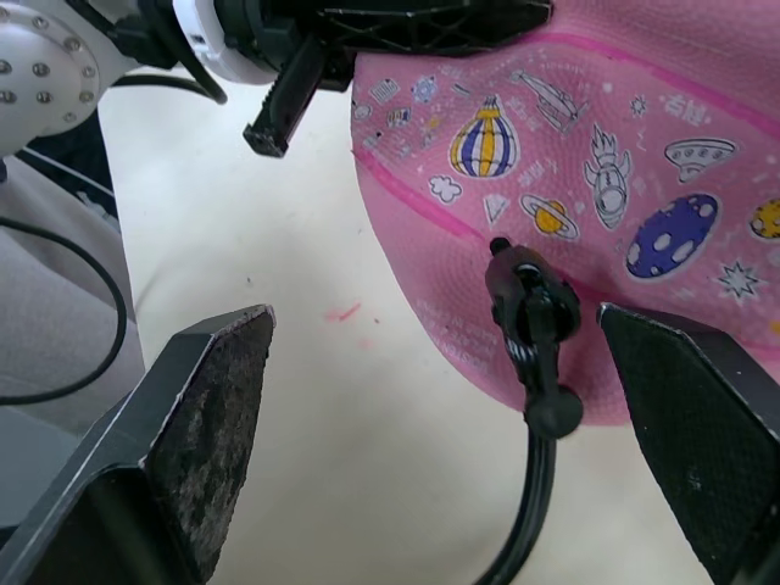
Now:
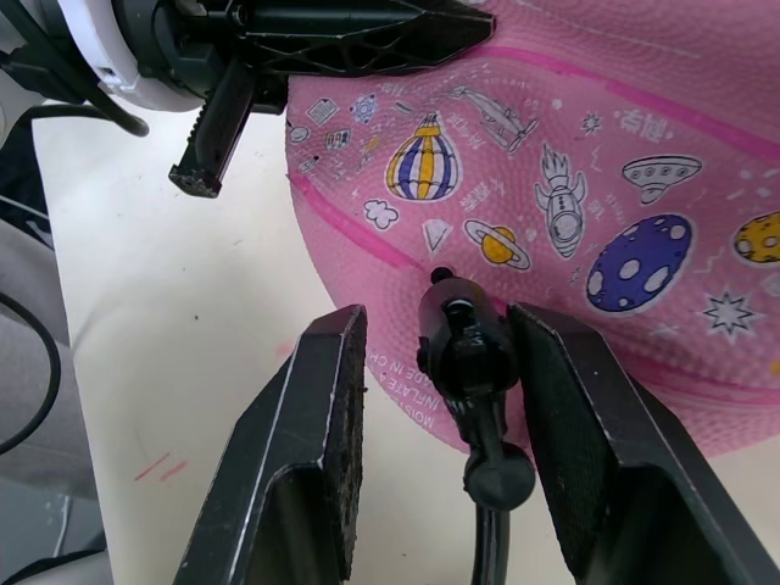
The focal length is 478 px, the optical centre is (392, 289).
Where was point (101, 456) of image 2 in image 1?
hidden
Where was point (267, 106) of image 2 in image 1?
[333, 83]
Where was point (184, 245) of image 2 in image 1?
[240, 216]
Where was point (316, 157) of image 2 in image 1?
[378, 134]
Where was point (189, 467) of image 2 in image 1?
hidden
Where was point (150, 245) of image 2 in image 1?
[208, 215]
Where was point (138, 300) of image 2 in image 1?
[196, 264]
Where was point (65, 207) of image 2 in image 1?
[130, 177]
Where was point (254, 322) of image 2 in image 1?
[303, 289]
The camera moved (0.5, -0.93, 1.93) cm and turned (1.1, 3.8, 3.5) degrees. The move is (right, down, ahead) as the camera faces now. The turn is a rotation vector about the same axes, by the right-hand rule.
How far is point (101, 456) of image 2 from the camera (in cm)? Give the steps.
In image 1: hidden, so can't triangulate
Depth by eye ≈ 27.8 cm
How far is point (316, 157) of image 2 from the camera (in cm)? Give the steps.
In image 1: (378, 134)
Lens distortion: small
Corrected for the turn = (378, 134) rotated by (-1.1, -3.8, -3.5) degrees = (337, 145)
Parallax in x = 337 - 316 = 21 px
Pixels from centre = 337 - 392 = -55 px
Depth = (focal length × move right - pixels from centre × move ahead) / parallax = (478 × 0.5 - (-55) × 1.93) / 21 = (239 - (-106.15)) / 21 = 345.15 / 21 = 16.4 cm
